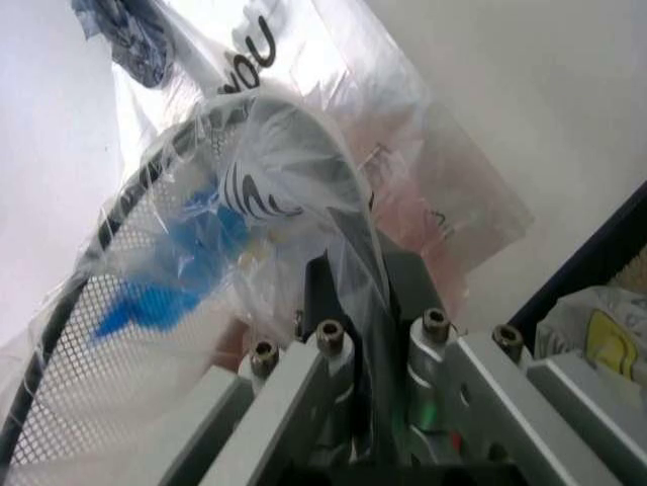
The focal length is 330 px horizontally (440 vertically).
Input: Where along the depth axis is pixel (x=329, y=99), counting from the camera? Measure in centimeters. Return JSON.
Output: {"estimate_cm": 27.6}
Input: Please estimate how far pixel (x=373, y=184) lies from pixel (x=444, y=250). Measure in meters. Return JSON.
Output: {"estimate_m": 0.075}
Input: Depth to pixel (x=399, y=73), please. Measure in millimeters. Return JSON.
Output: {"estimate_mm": 244}
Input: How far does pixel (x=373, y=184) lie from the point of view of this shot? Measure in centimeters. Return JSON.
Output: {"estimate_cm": 29.2}
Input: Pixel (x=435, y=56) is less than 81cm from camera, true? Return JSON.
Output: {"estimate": true}
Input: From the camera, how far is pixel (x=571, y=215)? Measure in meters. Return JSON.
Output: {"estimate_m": 0.378}
